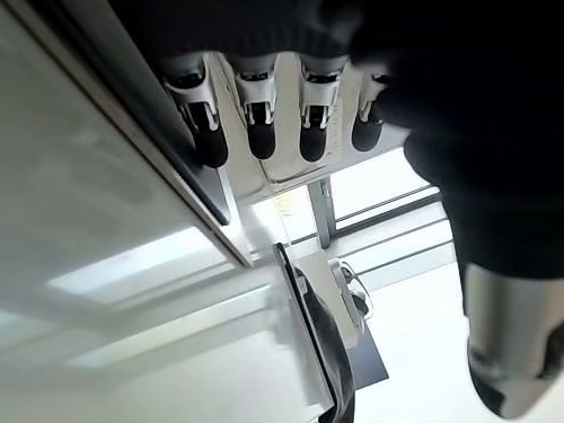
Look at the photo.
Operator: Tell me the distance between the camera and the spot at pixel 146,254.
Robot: About 10.8 cm.
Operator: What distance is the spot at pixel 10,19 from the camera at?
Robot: It's 7.6 cm away.
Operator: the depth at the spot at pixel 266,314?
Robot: Around 23.6 cm.
